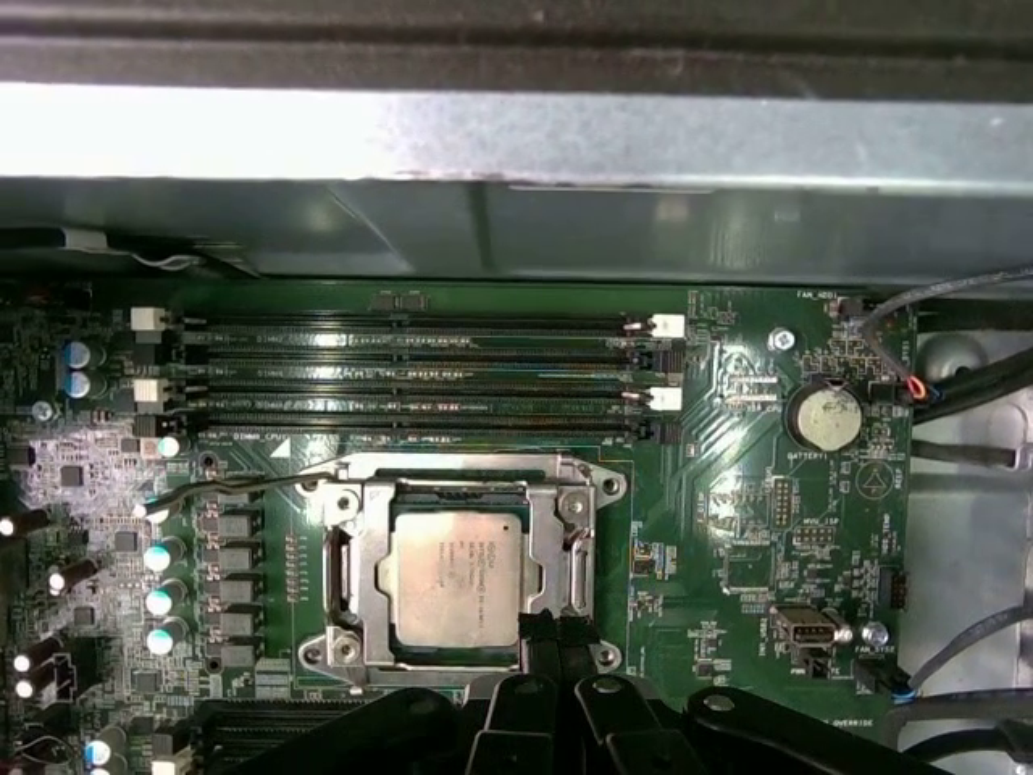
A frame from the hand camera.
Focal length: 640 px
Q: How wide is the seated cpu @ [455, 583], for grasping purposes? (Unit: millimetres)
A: 49 millimetres
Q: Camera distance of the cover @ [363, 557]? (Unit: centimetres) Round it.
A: 19 centimetres
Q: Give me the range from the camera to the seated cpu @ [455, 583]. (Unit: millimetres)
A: 194 millimetres
